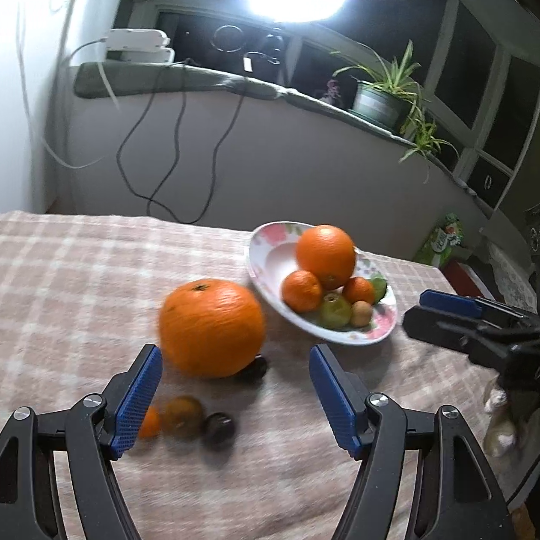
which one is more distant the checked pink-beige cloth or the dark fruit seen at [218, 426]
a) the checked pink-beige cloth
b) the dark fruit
a
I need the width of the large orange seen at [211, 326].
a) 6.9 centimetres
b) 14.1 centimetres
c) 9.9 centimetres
a
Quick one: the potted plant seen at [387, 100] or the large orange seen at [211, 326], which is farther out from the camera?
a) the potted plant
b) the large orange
a
